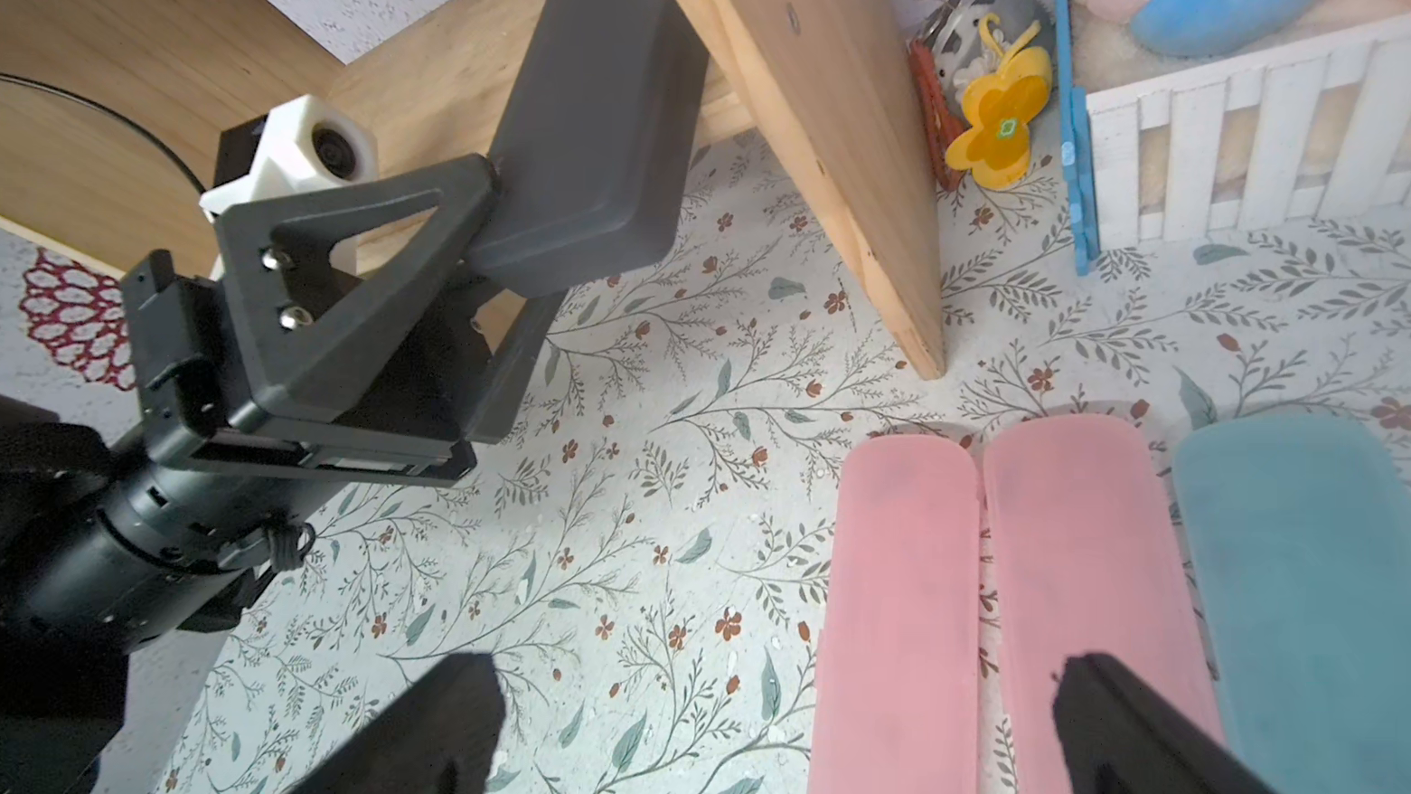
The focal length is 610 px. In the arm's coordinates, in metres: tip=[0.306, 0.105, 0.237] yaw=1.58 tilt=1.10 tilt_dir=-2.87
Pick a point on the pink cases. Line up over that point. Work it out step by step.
Pink cases: pixel (897, 613)
Going straight down, the gripper lands at: (1018, 744)
Error right in the image ≈ -0.047 m
Error up in the image ≈ 0.051 m
Image right, in the arm's axes = (cos(yaw), sin(yaw)) = (cos(1.58), sin(1.58)) = (-0.009, 1.000)
Image up, in the arm's axes = (-sin(yaw), cos(yaw)) = (-1.000, -0.009)
Move = error right × image right + error up × image up = -0.047 × (-0.009, 1.000) + 0.051 × (-1.000, -0.009) = (-0.051, -0.047) m
Target = tip + move = (0.306, 0.105) + (-0.051, -0.047) = (0.255, 0.058) m
Length of the move = √((-0.051)² + (-0.047)²) = 0.069 m
Lined up before the move (within 0.02 m)? 0.069 ≥ 0.02, so no
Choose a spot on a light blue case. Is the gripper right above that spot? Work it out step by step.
Light blue case: pixel (1325, 613)
Going straight down, the gripper lands at: (1018, 744)
Error right in the image ≈ 0.122 m
Error up in the image ≈ 0.040 m
Image right, in the arm's axes = (cos(yaw), sin(yaw)) = (cos(1.58), sin(1.58)) = (-0.009, 1.000)
Image up, in the arm's axes = (-sin(yaw), cos(yaw)) = (-1.000, -0.009)
Move = error right × image right + error up × image up = 0.122 × (-0.009, 1.000) + 0.040 × (-1.000, -0.009) = (-0.041, 0.122) m
Target = tip + move = (0.306, 0.105) + (-0.041, 0.122) = (0.265, 0.227) m
Length of the move = √((-0.041)² + 0.122²) = 0.129 m
Lined up (within 0.02 m)? 0.129 ≥ 0.02, so no
